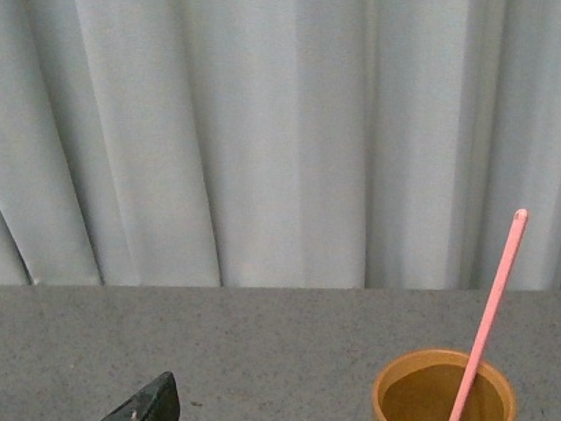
Please estimate how far the slim pink chopstick lies ahead of the gripper tips along its pointing axis. [m] Round it. -> 0.17 metres
sideways offset the slim pink chopstick vs gripper
[m] Round it. -> right by 0.08 metres
